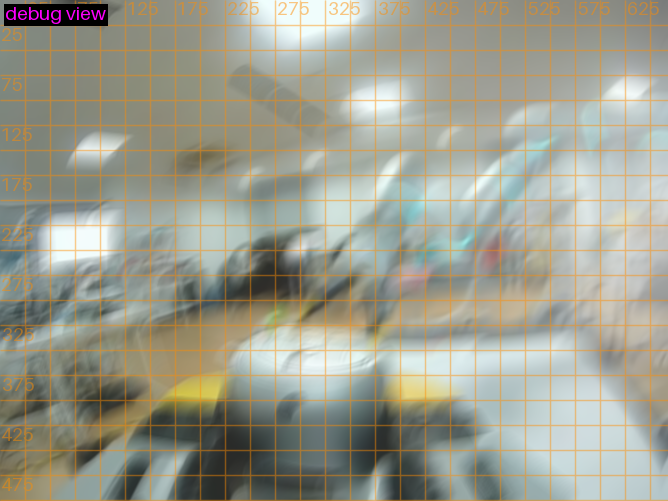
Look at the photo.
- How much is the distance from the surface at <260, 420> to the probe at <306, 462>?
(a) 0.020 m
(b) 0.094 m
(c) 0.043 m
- a
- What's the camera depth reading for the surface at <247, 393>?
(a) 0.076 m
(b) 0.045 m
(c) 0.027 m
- a
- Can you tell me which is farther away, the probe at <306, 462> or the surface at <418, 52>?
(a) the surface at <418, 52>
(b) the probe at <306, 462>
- a
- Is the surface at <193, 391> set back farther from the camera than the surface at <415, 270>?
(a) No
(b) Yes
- a
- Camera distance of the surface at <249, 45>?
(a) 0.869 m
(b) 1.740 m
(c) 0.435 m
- b
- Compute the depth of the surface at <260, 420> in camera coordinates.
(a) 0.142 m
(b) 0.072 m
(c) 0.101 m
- b
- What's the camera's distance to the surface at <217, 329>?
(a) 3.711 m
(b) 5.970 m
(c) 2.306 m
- a
